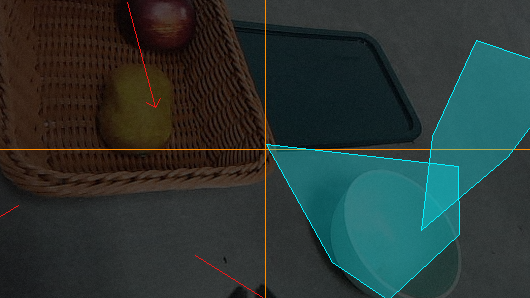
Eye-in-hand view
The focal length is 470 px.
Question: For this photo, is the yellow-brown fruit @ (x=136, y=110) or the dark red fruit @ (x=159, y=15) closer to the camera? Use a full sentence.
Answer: Looking at the yellow-brown fruit @ (x=136, y=110) and the dark red fruit @ (x=159, y=15), what sits nearer the lens is the yellow-brown fruit.

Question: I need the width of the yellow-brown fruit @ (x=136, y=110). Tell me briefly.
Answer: The width of the yellow-brown fruit @ (x=136, y=110) is 5.2cm.

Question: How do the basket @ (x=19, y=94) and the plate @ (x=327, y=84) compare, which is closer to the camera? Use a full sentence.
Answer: Of the basket @ (x=19, y=94) and the plate @ (x=327, y=84), nearest the camera position is the basket.

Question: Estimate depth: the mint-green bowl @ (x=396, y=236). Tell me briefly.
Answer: The mint-green bowl @ (x=396, y=236) lies at roughly 45.8cm from the camera.

